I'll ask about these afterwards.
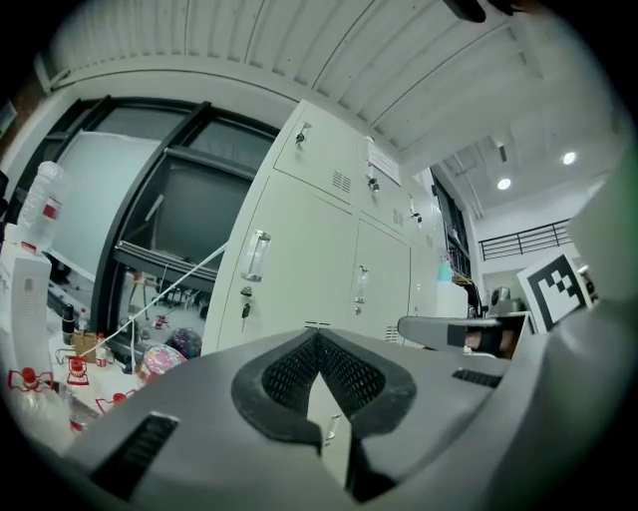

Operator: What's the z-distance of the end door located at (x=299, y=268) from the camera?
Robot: 33.9 centimetres.
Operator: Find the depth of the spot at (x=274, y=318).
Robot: 29.5 centimetres.
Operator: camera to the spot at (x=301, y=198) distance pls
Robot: 37.3 centimetres.
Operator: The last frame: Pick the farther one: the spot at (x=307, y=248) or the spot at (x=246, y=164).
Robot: The spot at (x=246, y=164).
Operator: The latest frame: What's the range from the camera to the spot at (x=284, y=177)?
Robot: 36.0 centimetres.
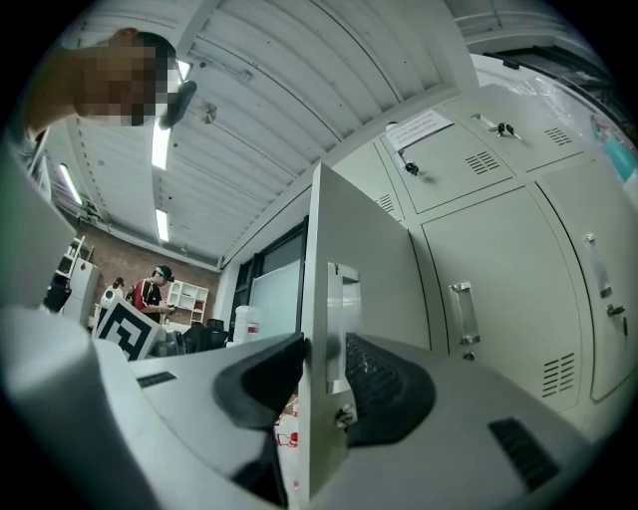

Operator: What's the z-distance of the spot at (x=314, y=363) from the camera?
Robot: 9.8 centimetres.
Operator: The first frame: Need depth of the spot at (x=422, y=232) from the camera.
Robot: 66.3 centimetres.
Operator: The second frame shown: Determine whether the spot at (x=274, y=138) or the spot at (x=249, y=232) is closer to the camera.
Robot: The spot at (x=274, y=138).
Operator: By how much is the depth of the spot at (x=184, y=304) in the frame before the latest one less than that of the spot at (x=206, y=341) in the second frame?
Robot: 81.6 centimetres.
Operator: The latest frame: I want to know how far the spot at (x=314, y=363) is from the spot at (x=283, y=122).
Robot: 187.7 centimetres.
